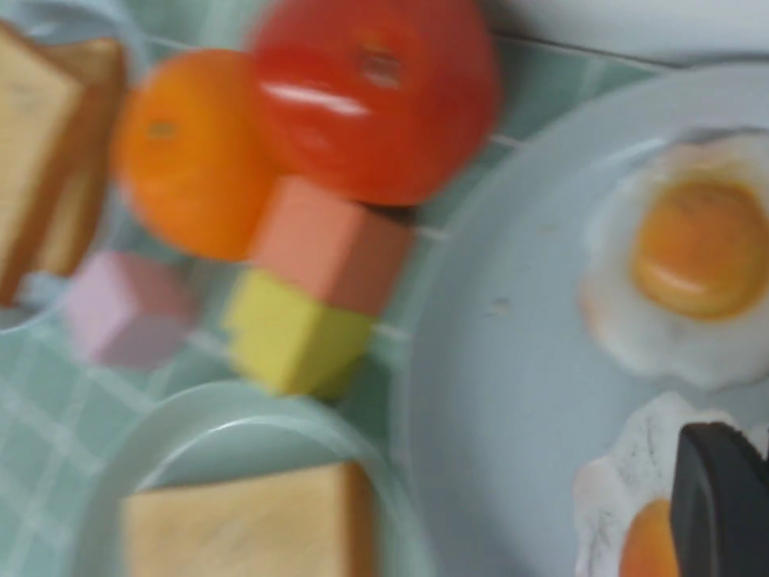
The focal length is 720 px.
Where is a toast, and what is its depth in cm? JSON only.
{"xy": [16, 106], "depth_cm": 36.4}
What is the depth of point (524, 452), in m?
0.24
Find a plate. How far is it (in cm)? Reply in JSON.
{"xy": [518, 399], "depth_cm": 24.3}
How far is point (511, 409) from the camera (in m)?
0.24
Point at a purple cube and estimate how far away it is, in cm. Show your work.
Position in the image: (130, 315)
Opposite edges: (65, 302), (193, 318)
Span in pixels = √((193 − 65)² + (318 − 302)²) = 129 px
True span ≈ 5.5 cm
Distance from the camera = focal length × true span ÷ span in pixels = 720 × 5.5 ÷ 129 = 30.7 cm
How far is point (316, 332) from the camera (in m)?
0.25
